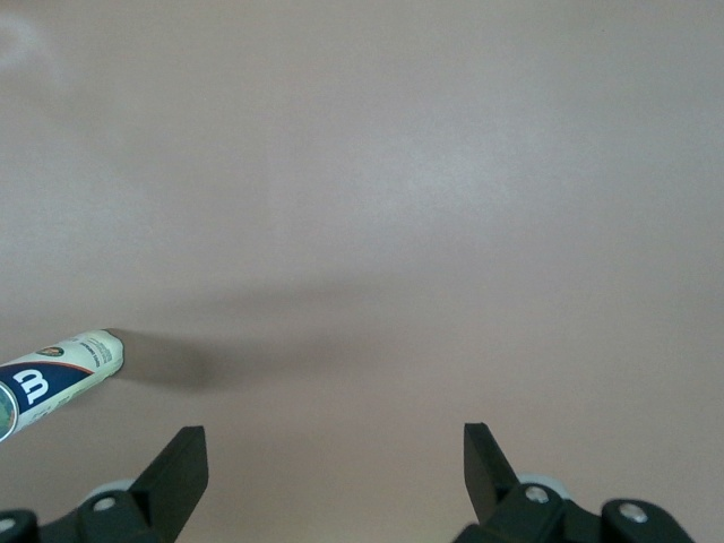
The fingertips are 0.464 meters off the tabletop.
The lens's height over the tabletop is 0.618 meters.
